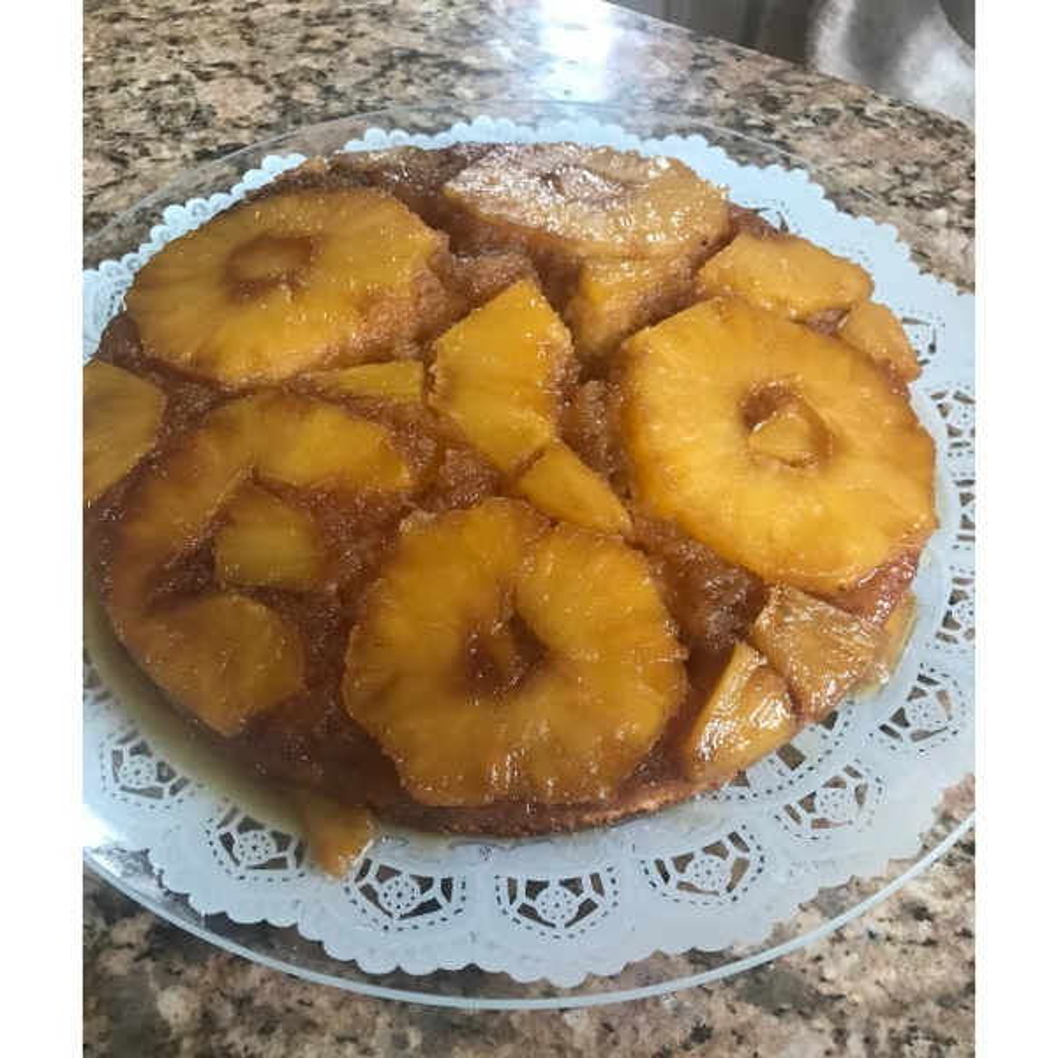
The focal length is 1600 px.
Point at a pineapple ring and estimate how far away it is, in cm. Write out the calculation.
Position in the image: (503, 683)
Opposite edges: (351, 637), (683, 683)
Span in the image = sqrt((683 - 351)**2 + (683 - 637)**2) = 335 px
Physical span ~ 8.3 cm
Depth = focal length * physical span / span in the image = 1600 * 8.3 / 335 = 39.6 cm
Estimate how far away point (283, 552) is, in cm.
42.4
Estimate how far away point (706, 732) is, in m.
0.400
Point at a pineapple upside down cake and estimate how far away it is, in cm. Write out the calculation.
Position in the image: (501, 484)
Opposite edges: (85, 476), (931, 498)
Span in the image = sqrt((931 - 85)**2 + (498 - 476)**2) = 846 px
Physical span ~ 22.9 cm
Depth = focal length * physical span / span in the image = 1600 * 22.9 / 846 = 43.3 cm
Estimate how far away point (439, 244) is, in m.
0.481
